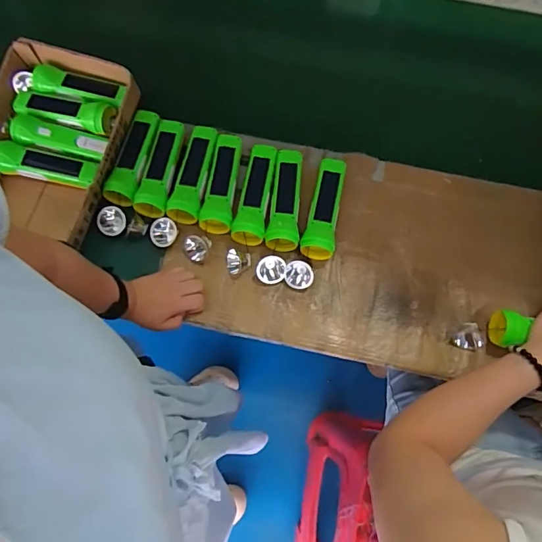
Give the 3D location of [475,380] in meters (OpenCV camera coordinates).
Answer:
(0.260, 0.139, 0.568)

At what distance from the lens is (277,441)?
1.32 metres

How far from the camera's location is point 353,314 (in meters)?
0.67

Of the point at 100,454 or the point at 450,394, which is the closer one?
the point at 100,454

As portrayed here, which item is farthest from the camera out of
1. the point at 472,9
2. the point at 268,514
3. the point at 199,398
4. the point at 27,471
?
the point at 268,514

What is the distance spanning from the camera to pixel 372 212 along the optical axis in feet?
2.34

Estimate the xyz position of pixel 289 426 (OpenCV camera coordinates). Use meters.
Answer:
(0.054, 0.462, 1.329)

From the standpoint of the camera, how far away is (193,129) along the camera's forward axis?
0.73m

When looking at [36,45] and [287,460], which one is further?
[287,460]

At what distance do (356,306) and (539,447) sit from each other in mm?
386

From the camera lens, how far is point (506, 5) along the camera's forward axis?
2.832ft

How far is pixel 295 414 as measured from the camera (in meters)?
1.33

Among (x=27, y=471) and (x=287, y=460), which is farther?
(x=287, y=460)

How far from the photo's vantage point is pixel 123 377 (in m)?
0.27

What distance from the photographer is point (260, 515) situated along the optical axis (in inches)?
50.34

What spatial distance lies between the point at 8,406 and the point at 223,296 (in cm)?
47.8

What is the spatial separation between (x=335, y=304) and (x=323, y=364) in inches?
27.76

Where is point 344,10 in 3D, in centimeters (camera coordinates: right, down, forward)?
(14.3, -50.9, 87.5)

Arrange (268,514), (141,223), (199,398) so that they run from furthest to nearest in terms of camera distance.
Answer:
(268,514), (141,223), (199,398)

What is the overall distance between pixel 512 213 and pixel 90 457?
72.3cm

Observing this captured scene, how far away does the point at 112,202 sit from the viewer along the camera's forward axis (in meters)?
0.70

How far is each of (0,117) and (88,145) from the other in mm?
164

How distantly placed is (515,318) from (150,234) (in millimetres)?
540
